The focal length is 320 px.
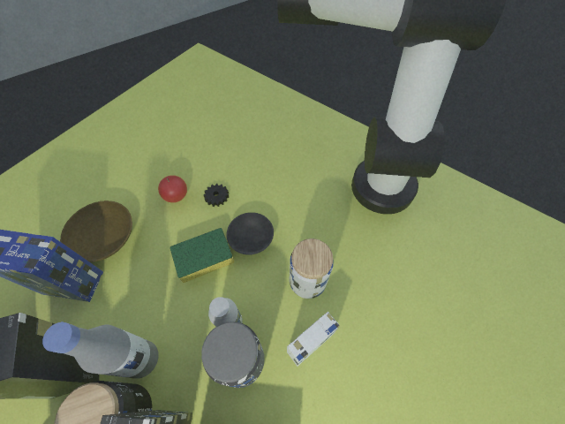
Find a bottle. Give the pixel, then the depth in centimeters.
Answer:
[223,311], 47.8 centimeters

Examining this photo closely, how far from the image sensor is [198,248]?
0.61 metres

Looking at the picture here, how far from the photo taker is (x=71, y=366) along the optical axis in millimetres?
465

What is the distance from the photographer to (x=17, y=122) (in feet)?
6.37

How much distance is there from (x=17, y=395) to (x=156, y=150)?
53.5 cm

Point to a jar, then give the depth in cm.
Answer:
[232,355], 42.9 cm

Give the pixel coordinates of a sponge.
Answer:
(201, 255)

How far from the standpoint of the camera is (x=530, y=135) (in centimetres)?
185.9

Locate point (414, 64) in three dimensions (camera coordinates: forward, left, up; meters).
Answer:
(0.478, -0.199, 0.222)

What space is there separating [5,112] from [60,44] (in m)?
0.60

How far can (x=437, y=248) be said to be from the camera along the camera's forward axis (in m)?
0.64

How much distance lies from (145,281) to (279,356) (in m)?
0.29

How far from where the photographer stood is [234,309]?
0.50 meters

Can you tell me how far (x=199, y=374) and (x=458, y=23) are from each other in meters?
0.65

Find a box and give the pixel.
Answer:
(47,266)

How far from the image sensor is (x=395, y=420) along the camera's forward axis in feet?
1.63

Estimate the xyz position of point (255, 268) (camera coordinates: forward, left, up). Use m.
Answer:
(0.624, 0.053, -0.112)

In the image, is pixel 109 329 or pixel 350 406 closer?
pixel 109 329

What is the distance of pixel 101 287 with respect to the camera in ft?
1.99

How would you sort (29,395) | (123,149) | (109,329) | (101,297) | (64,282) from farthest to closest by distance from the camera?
1. (123,149)
2. (101,297)
3. (64,282)
4. (29,395)
5. (109,329)

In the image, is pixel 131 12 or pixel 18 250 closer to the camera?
pixel 18 250
